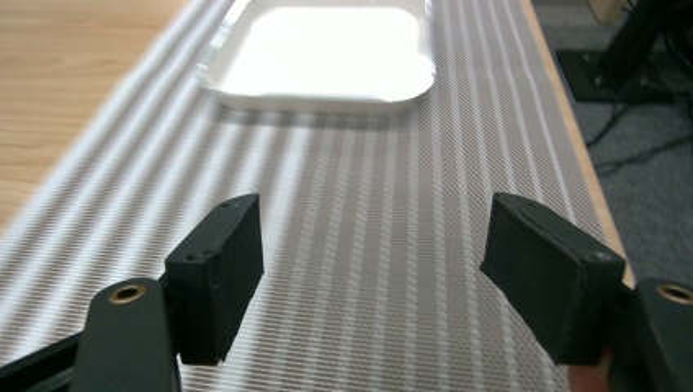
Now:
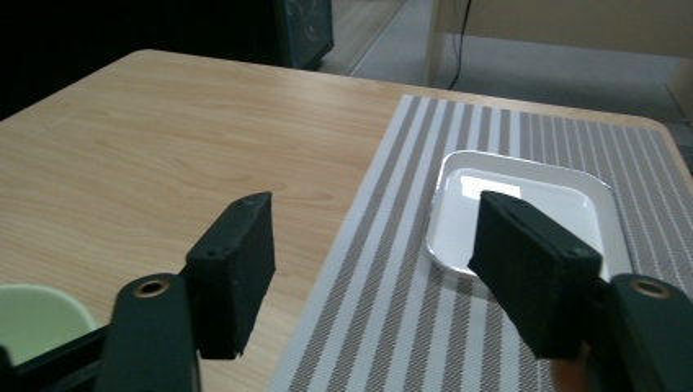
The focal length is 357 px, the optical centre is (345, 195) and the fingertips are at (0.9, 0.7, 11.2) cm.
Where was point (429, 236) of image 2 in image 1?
[216, 75]
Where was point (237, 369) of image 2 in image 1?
out of view
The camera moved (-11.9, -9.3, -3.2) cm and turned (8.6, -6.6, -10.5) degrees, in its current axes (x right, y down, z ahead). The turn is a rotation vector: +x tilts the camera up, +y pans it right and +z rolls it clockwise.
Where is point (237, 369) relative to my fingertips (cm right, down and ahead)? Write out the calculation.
In image 1: out of view, so can't triangulate
Estimated depth ≈ 23.4 cm
Right of the camera ≈ -7.1 cm
Down from the camera ≈ 11.6 cm
From the fingertips = (right, down, depth) - fingertips = (-7.1, 11.6, 23.4) - (0.9, 0.7, 11.2) = (-8.0, 10.9, 12.2) cm
Between the fingers? no
